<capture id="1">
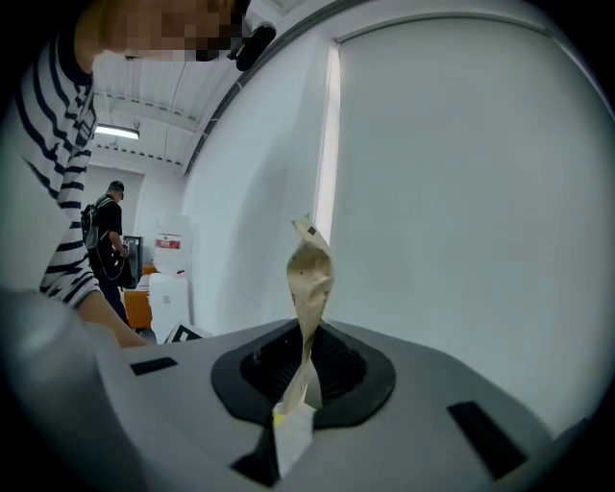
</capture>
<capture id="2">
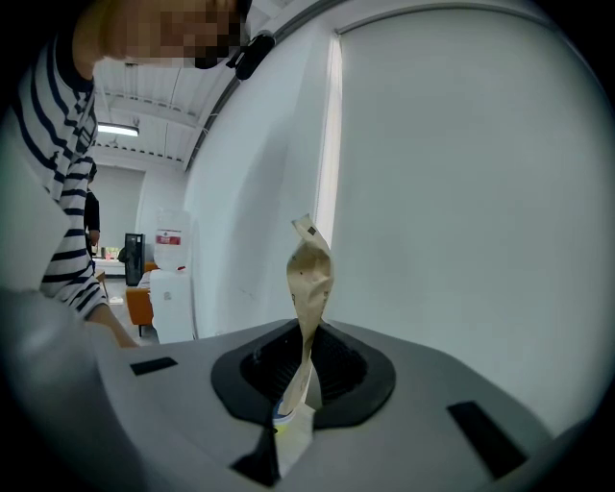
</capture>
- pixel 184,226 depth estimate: 86.9 cm
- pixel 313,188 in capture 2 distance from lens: 33.5 cm
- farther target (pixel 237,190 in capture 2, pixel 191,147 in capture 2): pixel 191,147 in capture 2
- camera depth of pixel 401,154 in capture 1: 29.4 cm
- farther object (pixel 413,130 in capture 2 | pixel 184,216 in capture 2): pixel 184,216 in capture 2
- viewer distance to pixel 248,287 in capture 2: 35.2 cm
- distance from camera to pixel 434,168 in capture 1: 24.6 cm
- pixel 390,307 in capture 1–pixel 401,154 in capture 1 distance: 37.2 cm
